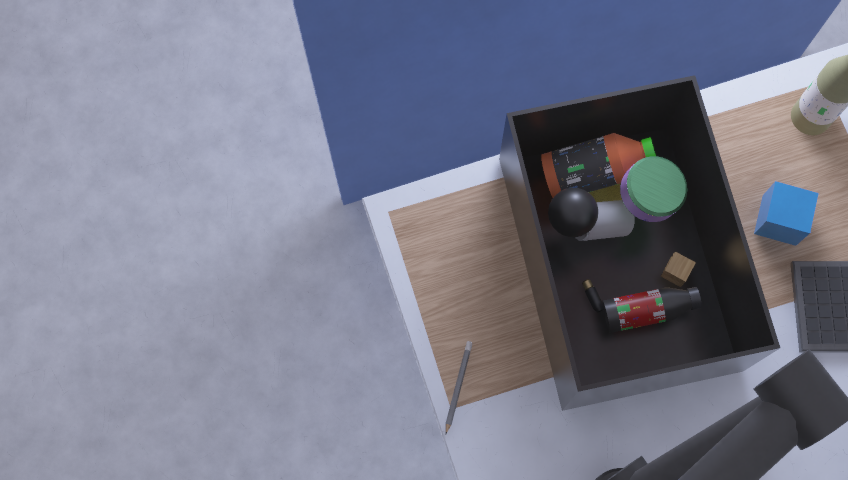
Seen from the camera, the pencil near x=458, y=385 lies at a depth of 4.9 feet.
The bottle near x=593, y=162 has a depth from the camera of 4.9 feet.
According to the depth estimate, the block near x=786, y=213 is 5.0 feet from the camera.
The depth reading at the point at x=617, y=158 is 4.9 feet.
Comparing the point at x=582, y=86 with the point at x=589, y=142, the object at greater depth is the point at x=582, y=86.
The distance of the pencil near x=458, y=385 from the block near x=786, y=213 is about 1.7 feet.
